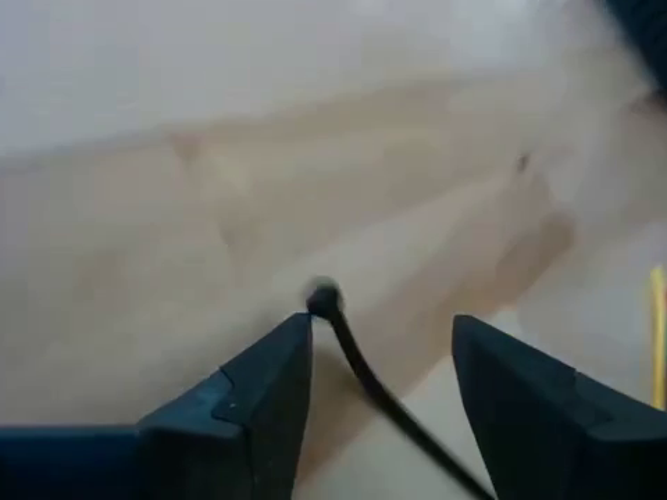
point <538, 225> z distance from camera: 188 millimetres
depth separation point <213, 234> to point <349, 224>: 23 millimetres
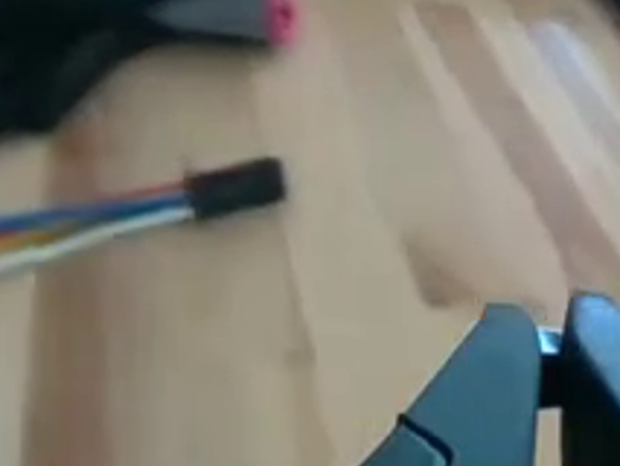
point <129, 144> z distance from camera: 428 millimetres
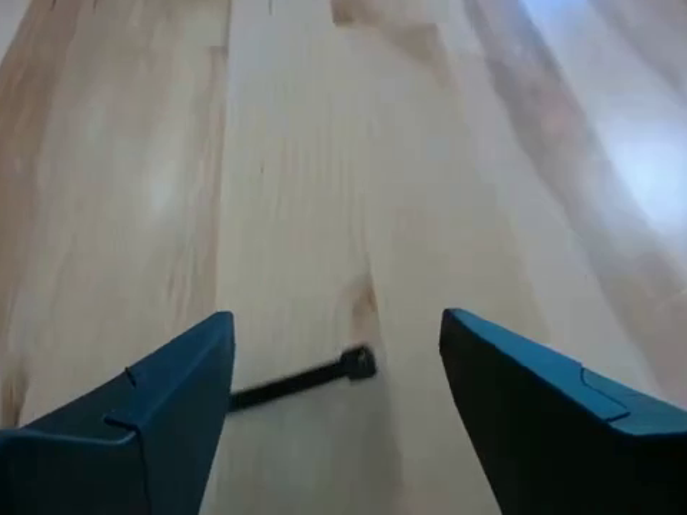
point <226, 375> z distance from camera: 93 millimetres
